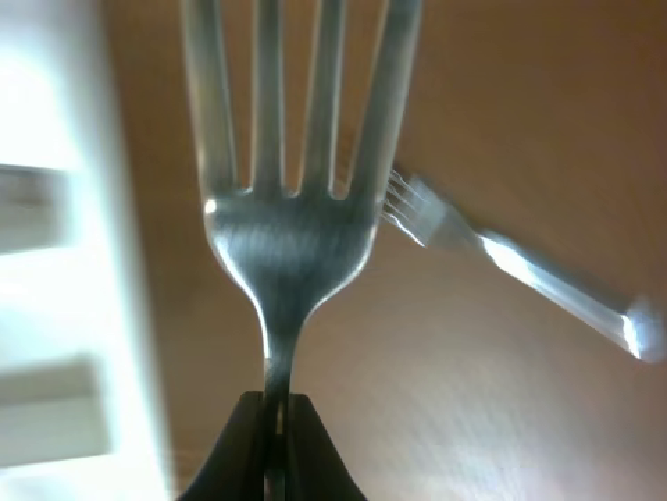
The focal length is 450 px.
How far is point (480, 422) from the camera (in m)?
0.26
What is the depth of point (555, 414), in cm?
25.8
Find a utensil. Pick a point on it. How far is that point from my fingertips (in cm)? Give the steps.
Where the fingertips would meet: at (270, 415), depth ~ 9.5 cm
Utensil: at (418, 210), depth ~ 24.8 cm
Ahead = object depth - fingertip depth = 24.8 - 9.5 = 15.3 cm
Right of the fingertips ~ 8.2 cm
Down from the fingertips ~ -5.6 cm
Straight-line distance = sqrt(ahead**2 + right**2 + down**2) = sqrt(15.3**2 + 8.2**2 + (-5.6)**2) = 18.2 cm
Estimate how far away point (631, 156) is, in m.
0.24
